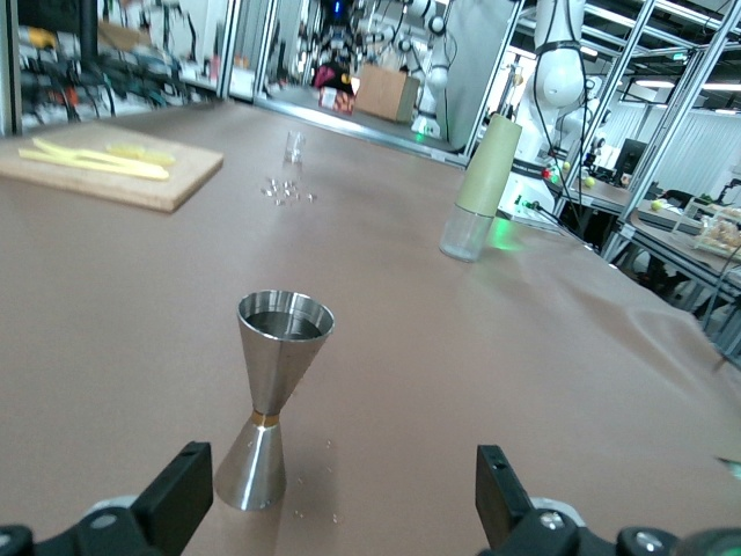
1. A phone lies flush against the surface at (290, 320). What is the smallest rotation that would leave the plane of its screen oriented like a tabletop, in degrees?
about 46 deg
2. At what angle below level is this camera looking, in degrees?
about 23 deg
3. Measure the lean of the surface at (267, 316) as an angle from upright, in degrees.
about 44 deg
